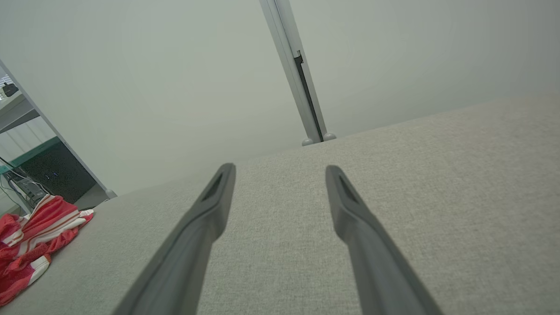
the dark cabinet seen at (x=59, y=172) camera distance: 168.1cm
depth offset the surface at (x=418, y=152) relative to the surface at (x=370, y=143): -6.5cm
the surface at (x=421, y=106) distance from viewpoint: 60.9cm
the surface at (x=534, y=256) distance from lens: 15.2cm
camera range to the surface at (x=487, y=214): 19.1cm
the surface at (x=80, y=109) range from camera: 81.8cm
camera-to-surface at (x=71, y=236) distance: 45.3cm
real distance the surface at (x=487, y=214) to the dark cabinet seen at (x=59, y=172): 236.6cm
